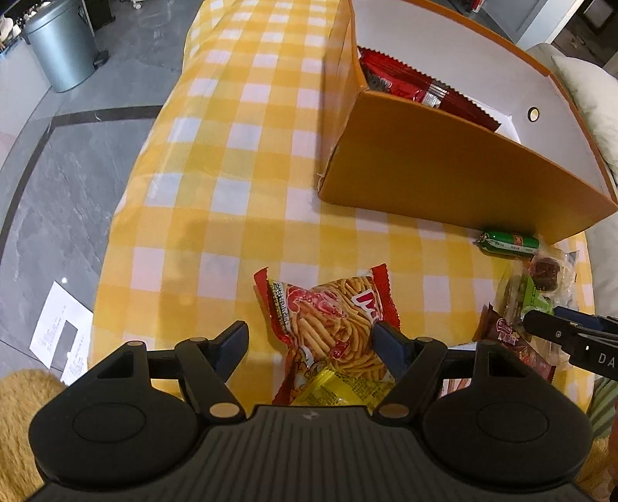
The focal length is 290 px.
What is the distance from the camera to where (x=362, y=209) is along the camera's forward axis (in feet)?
0.749

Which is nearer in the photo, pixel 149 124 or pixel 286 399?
pixel 286 399

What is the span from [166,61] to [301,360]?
3.711 feet

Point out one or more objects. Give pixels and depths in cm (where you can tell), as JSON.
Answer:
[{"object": "orange box", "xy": [443, 170], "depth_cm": 16.7}, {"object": "bin", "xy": [62, 46]}, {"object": "red noodle-snack bag", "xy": [331, 316], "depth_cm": 15.4}, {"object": "yellow packet", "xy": [343, 390], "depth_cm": 17.0}, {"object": "red snack pack", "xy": [417, 87], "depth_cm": 13.3}]

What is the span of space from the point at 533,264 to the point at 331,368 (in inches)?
9.12

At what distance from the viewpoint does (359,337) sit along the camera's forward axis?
15.2 cm

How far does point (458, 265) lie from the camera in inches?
9.03

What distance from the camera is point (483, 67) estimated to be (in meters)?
0.256

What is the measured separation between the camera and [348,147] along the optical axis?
159 mm

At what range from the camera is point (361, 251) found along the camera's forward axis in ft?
0.714

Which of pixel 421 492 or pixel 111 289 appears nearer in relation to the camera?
pixel 421 492

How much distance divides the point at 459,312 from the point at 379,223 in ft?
0.336

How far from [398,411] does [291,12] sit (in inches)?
19.38

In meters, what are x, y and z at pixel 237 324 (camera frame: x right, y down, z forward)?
(-0.036, 0.032, 0.135)

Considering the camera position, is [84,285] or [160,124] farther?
[84,285]

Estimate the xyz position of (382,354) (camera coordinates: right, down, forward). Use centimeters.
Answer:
(3.4, 4.5, 12.8)

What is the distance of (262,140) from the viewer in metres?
0.234

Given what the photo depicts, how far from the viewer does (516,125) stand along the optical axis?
0.311 meters
